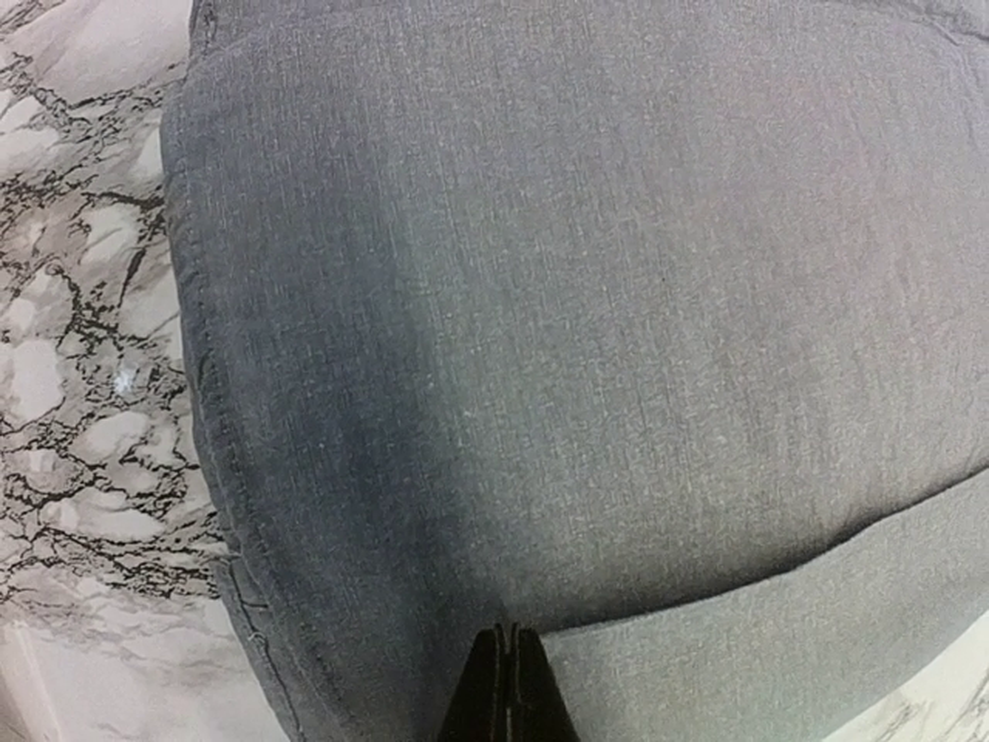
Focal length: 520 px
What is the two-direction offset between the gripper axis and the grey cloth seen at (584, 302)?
0.7in to the right, 2.1in up
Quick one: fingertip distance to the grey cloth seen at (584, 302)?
3.1in
